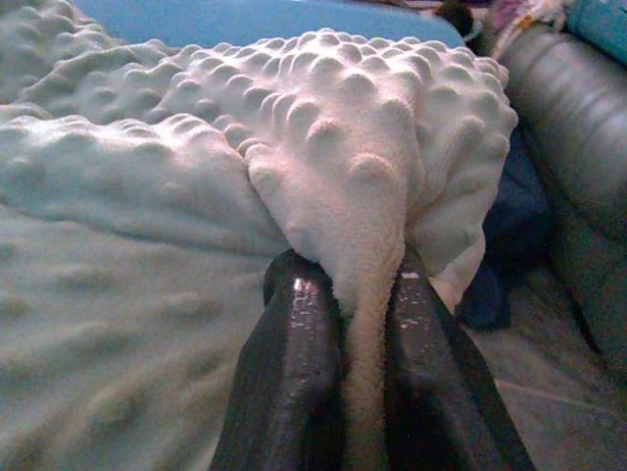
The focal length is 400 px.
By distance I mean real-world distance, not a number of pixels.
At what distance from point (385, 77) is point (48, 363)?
0.362 feet

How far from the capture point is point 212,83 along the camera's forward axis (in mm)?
161

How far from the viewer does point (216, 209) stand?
10.0 centimetres

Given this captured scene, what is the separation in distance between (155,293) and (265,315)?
0.038 m

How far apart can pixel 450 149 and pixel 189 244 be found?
0.077 m

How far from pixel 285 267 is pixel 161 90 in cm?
12.8

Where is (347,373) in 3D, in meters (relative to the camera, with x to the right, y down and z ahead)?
(0.005, 0.023, 0.065)

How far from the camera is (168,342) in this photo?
0.086 metres

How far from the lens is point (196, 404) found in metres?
0.079

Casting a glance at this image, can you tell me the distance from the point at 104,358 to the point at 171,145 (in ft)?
0.182

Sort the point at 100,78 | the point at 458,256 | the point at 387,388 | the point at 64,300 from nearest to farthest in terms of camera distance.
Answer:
the point at 387,388 < the point at 64,300 < the point at 458,256 < the point at 100,78

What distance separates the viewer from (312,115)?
10.3cm

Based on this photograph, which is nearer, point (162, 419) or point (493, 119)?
point (162, 419)

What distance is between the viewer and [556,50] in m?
0.927

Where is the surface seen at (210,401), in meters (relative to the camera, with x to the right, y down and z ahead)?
(-0.021, 0.034, 0.080)

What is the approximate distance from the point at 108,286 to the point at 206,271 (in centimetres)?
2.2

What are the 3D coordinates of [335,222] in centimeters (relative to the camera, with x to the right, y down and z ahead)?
(0.4, -0.2, 7.6)

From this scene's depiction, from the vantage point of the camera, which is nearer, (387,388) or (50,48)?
(387,388)

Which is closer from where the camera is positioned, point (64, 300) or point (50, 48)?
point (64, 300)

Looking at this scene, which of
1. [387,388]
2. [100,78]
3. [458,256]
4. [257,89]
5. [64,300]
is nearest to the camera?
[387,388]

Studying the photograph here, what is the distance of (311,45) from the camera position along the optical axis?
0.494 feet

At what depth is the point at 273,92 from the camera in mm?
143

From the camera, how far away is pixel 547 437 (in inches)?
25.92
